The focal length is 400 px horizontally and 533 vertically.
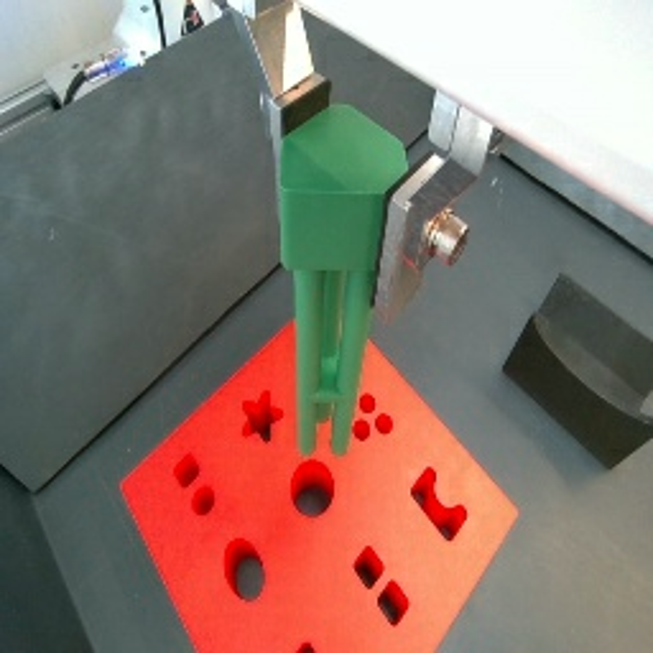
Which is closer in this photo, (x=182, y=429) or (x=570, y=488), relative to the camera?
(x=182, y=429)

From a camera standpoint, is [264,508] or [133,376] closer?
[264,508]

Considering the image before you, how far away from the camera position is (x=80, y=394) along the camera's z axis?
37.7 centimetres

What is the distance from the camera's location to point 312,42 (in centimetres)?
45.9

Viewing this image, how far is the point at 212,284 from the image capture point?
0.440m

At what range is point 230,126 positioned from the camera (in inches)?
17.31

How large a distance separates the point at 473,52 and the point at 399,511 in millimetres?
284

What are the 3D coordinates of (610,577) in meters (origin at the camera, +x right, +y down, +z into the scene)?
(0.248, 0.158, 0.336)

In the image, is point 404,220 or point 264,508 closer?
point 404,220

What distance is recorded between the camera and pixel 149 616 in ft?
1.070

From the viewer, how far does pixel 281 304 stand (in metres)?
0.462

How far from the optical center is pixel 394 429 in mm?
343

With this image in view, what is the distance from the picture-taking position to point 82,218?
14.68 inches

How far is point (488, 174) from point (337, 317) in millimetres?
456

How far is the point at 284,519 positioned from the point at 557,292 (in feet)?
1.137

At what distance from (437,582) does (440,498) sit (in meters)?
0.047

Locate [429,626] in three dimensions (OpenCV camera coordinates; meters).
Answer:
(0.078, 0.157, 0.278)

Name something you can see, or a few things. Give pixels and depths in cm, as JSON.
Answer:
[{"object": "red block", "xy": [281, 536], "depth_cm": 30.5}]
